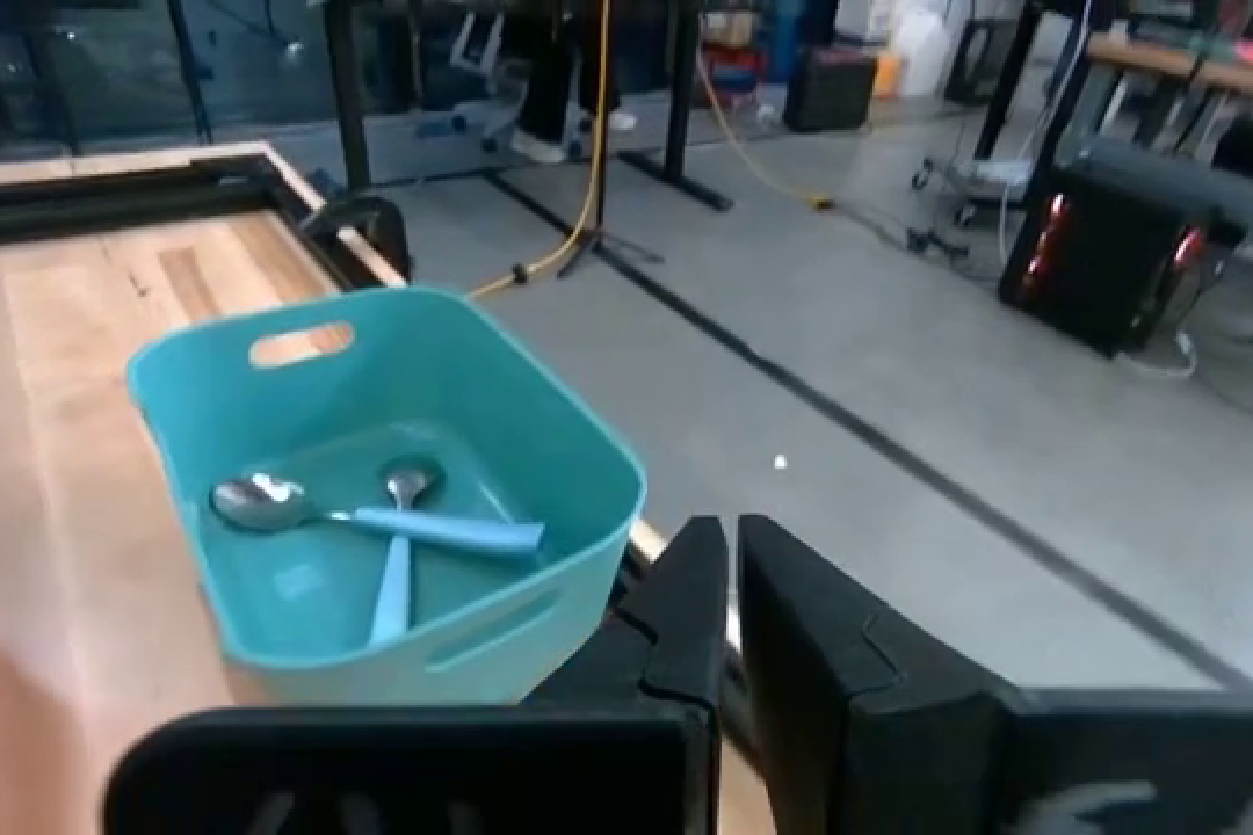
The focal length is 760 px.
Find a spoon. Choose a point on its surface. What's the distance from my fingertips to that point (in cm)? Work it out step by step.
Where the fingertips would meet: at (735, 548), depth: about 10.9 cm
Spoon: at (263, 502), depth: about 33.7 cm
Ahead = object depth - fingertip depth = 33.7 - 10.9 = 22.8 cm
Right of the fingertips: about -18.9 cm
Down from the fingertips: about 1.9 cm
Distance = sqrt(ahead^2 + right^2 + down^2) = sqrt(22.8^2 + (-18.9)^2 + 1.9^2) = 29.7 cm
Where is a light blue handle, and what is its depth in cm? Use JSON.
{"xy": [469, 534], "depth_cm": 32.6}
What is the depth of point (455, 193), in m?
3.062
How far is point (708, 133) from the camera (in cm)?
397.0
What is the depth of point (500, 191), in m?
3.131
